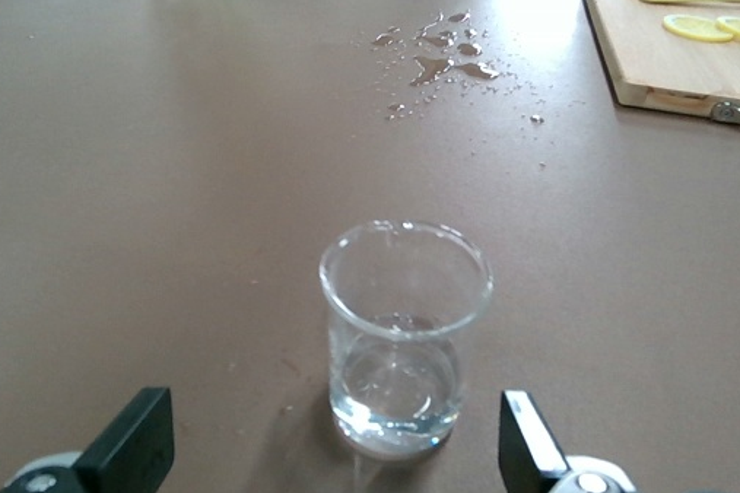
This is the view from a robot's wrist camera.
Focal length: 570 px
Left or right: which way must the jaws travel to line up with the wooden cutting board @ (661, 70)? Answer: right
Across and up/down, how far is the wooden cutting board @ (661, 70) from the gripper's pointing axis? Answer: right 21.6 cm, then up 12.2 cm
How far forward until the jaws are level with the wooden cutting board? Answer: 25.3 cm
